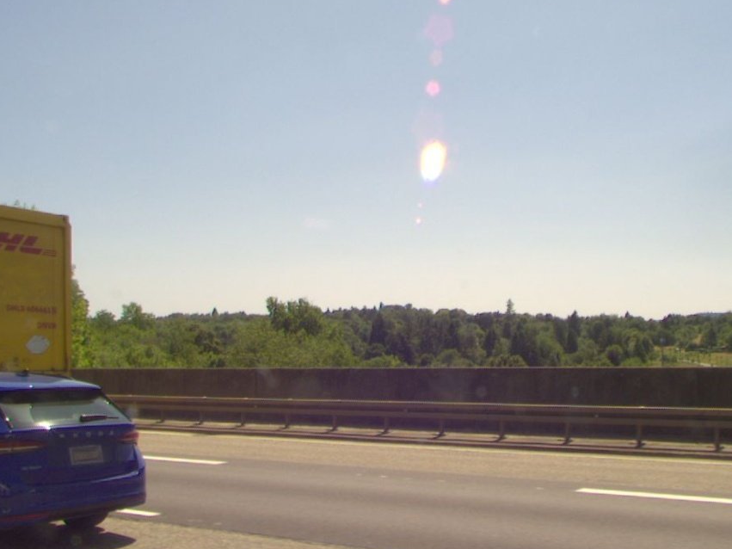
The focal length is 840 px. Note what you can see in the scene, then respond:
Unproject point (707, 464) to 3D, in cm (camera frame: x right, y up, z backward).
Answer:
(536, -285, -1286)

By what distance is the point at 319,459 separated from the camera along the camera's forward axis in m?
13.8

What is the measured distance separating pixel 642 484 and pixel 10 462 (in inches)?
311

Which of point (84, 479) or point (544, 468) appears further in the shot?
point (544, 468)

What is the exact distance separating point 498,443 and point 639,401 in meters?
2.77

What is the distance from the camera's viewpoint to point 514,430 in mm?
16899

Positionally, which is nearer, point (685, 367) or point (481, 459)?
point (481, 459)

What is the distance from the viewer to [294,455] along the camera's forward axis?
14.5 metres

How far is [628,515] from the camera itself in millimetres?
8425

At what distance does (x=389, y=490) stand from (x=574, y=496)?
2232 mm

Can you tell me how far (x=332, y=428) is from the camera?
60.6 feet

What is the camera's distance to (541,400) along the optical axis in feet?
54.6

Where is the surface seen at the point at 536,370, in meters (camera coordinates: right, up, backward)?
(3.42, -1.86, -16.72)

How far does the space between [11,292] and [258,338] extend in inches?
1998

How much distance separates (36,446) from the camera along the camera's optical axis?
6353 mm

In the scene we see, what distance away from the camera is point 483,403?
1731cm

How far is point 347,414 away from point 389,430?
0.94 m

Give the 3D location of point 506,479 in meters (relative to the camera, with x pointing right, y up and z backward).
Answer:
(1.92, -2.70, -11.29)

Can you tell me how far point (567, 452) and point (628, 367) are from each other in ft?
7.88

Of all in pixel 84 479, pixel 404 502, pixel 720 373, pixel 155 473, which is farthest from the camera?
pixel 720 373

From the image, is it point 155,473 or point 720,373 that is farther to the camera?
point 720,373

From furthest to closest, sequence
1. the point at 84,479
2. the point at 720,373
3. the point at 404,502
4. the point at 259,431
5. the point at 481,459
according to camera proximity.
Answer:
1. the point at 259,431
2. the point at 720,373
3. the point at 481,459
4. the point at 404,502
5. the point at 84,479

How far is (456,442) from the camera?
620 inches
